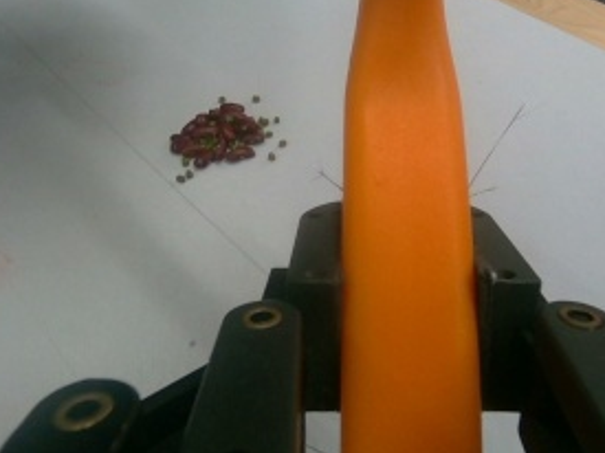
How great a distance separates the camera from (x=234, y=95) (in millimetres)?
319

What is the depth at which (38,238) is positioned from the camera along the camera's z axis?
0.262 meters

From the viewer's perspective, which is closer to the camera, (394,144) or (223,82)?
(394,144)

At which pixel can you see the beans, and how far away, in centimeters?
(225, 137), 29.0 centimeters

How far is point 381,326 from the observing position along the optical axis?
0.078 metres

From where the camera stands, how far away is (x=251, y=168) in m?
0.281

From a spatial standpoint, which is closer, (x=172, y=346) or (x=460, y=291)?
(x=460, y=291)

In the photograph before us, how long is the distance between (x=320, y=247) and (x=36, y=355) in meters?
0.190

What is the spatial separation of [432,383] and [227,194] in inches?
8.32

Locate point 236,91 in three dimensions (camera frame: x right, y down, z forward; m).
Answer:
(-0.043, -0.090, 0.320)

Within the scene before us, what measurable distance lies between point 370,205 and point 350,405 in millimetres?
34

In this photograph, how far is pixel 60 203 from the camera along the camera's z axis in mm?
275

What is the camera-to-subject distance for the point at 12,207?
27.5 cm

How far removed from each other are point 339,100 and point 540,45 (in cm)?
16.3

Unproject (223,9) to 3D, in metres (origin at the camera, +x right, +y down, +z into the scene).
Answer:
(-0.061, -0.169, 0.376)

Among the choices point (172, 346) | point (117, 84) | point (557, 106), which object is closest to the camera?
point (172, 346)

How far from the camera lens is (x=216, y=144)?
0.949 ft

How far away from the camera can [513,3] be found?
406 millimetres
